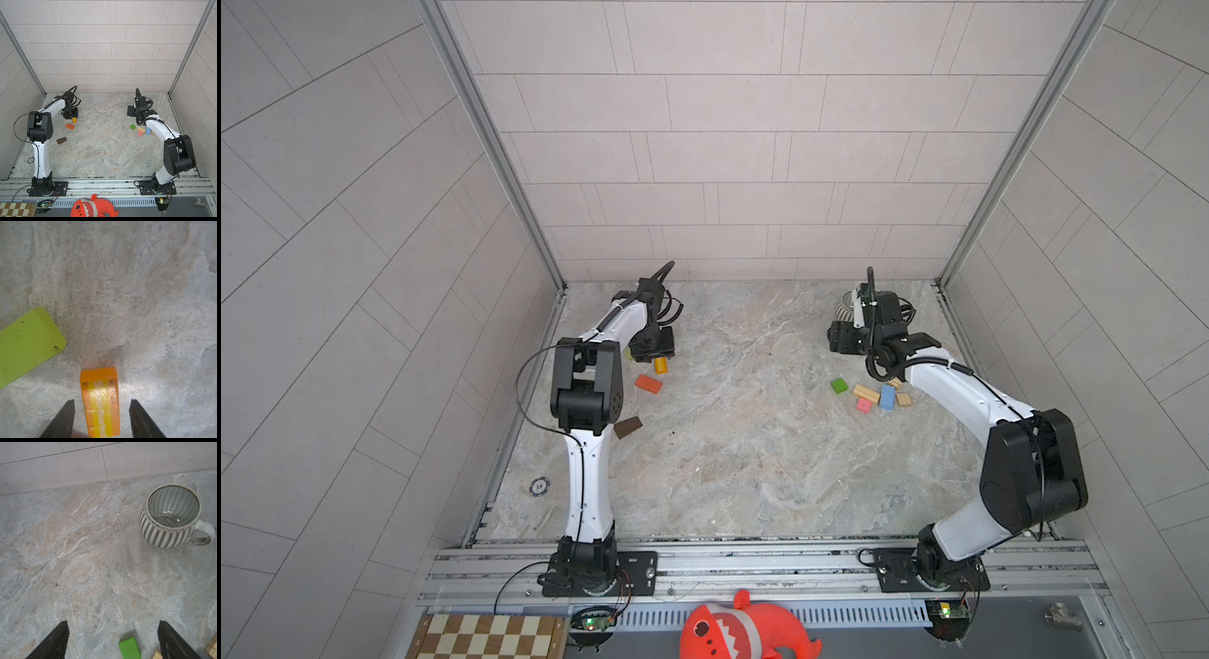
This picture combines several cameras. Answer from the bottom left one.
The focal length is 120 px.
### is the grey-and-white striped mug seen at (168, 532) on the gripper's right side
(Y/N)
Y

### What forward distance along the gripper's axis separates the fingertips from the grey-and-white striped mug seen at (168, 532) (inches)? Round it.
5 inches

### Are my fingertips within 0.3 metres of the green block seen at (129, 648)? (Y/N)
Y

